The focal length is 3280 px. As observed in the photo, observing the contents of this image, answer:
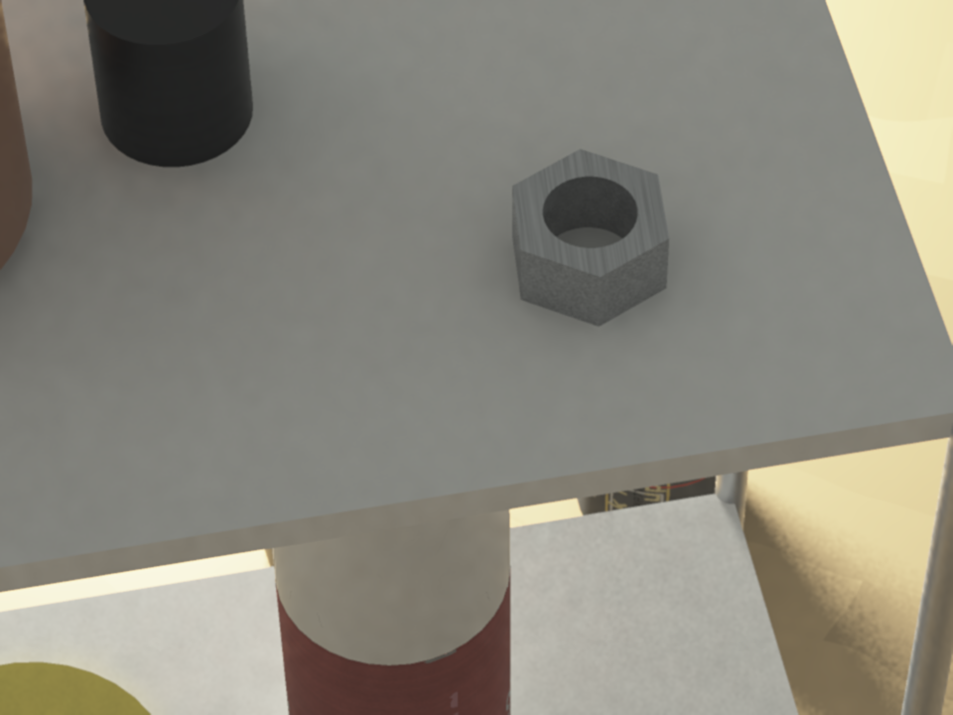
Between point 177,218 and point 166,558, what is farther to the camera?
point 177,218

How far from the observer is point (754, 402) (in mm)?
697

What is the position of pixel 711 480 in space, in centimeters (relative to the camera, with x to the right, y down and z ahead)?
(9.0, 4.7, 125.6)

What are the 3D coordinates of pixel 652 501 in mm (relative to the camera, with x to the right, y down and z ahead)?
(68, 55, 1256)

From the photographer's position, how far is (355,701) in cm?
83.2

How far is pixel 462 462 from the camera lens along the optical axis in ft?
2.258

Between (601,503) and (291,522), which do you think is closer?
(291,522)

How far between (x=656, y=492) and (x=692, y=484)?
1.4cm

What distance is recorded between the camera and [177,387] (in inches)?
27.61

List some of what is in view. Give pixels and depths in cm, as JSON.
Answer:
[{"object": "cylinder", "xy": [171, 77], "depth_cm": 71.8}]

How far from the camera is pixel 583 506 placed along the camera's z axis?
129.1cm

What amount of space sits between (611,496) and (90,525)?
60.0 centimetres

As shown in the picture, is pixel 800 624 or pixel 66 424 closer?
pixel 66 424

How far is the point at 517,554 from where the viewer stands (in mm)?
977

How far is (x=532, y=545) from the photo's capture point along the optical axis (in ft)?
3.213

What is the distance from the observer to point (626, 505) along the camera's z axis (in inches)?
49.71

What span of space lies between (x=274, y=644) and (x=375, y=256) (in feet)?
0.853
